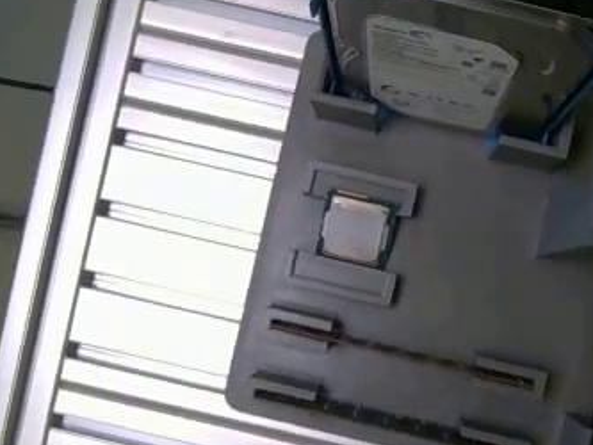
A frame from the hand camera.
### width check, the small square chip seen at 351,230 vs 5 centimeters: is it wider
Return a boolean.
false

